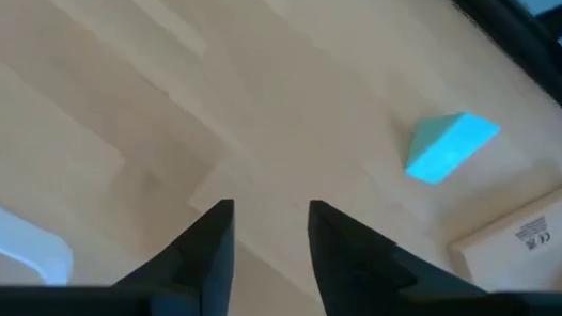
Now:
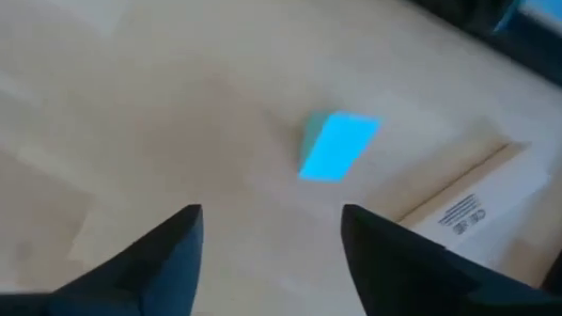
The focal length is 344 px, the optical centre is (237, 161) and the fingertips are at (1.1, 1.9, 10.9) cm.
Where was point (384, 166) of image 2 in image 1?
[474, 178]
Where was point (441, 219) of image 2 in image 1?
[518, 232]
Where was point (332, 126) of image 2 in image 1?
[462, 123]
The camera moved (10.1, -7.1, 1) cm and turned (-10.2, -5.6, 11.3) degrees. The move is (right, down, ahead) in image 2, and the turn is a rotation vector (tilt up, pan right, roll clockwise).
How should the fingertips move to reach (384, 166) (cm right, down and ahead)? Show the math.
In image 1: (474, 178)
Lens distortion: small
With the camera's turn undone = (474, 178) rotated by (10.2, 5.6, -11.3) degrees = (525, 60)
Disparity in x = 525 − 384 = 141 px
Pixels from centre = 525 − 237 = 288 px
Depth = (focal length × move right − pixels from centre × move ahead) ÷ disparity = (344 × 10.1 − 288 × 1) ÷ 141 = (3474.4 − 288) ÷ 141 = 3186.4 ÷ 141 = 22.6 cm
Right of the camera = (x − centre x) × depth ÷ focal length = (384 − 237) × 22.6 ÷ 344 = 9.7 cm
Down from the camera = (y − centre y) × depth ÷ focal length = (166 − 161) × 22.6 ÷ 344 = 0.3 cm
Offset = (right, down, depth) − fingertips = (9.7, 0.3, 22.6) − (1.1, 1.9, 10.9) = (8.6, -1.6, 11.7) cm
Would the fingertips close on that exact spot? no
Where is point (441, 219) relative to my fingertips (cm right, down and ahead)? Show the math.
In image 1: (518, 232)
Lens distortion: small
With the camera's turn undone = (518, 232) rotated by (10.2, 5.6, -11.3) degrees = (580, 109)
Disparity in x = 580 − 441 = 139 px
Pixels from centre = 580 − 237 = 343 px
Depth = (focal length × move right − pixels from centre × move ahead) ÷ disparity = (344 × 10.1 − 343 × 1) ÷ 139 = (3474.4 − 343) ÷ 139 = 3131.4 ÷ 139 = 22.5 cm
Right of the camera ≈ 13.5 cm
Down from the camera ≈ 3.8 cm
Offset = (right, down, depth) − fingertips = (13.5, 3.8, 22.5) − (1.1, 1.9, 10.9) = (12.4, 1.9, 11.6) cm
Would the fingertips close on that exact spot? no
